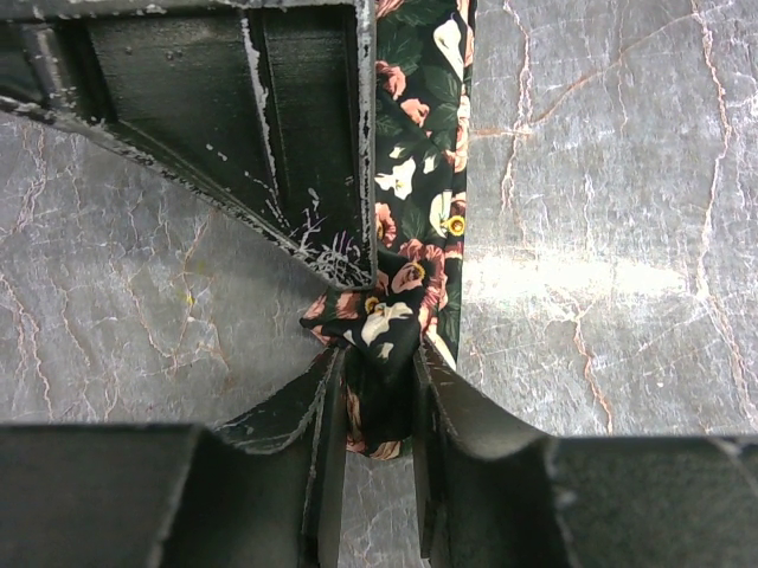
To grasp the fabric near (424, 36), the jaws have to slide right.
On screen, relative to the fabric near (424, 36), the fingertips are lower.
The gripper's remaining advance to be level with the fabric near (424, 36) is 8.4 centimeters.
